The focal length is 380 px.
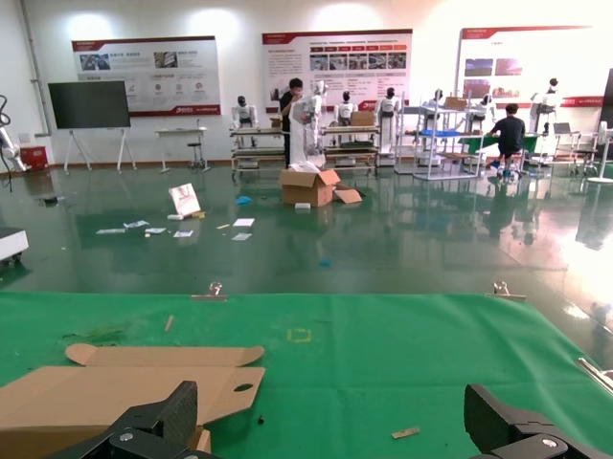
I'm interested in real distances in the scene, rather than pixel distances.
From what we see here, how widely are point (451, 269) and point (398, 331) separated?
257.7 centimetres

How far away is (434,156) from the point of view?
21.945 ft

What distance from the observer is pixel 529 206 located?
4941 mm

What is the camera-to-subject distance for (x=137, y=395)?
0.45 meters

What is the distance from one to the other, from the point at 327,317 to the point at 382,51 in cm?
695.3

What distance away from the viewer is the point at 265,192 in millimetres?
5332

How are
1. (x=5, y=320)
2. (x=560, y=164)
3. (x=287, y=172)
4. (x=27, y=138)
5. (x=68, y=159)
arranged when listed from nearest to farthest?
(x=5, y=320) → (x=287, y=172) → (x=27, y=138) → (x=68, y=159) → (x=560, y=164)

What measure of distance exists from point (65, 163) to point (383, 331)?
25.021 feet

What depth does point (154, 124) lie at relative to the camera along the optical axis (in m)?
6.91

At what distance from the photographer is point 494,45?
250.34 inches

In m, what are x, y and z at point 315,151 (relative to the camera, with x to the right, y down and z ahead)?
(0.099, -1.133, 5.302)

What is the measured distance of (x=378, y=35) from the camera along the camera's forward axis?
21.500 feet

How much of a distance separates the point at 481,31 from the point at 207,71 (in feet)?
15.73

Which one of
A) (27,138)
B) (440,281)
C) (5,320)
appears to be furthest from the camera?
(27,138)

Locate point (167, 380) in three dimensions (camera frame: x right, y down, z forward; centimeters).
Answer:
(-18.9, 19.9, 49.8)

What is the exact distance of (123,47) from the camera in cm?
643.3

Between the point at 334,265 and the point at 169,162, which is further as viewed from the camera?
the point at 169,162

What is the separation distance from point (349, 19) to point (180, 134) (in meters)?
3.67

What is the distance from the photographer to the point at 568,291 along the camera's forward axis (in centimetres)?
269.6

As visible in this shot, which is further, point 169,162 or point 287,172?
point 169,162

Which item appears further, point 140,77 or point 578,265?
point 140,77

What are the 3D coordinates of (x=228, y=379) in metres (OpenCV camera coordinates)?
(-0.107, 0.197, 0.499)

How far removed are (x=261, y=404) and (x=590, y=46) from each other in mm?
8296
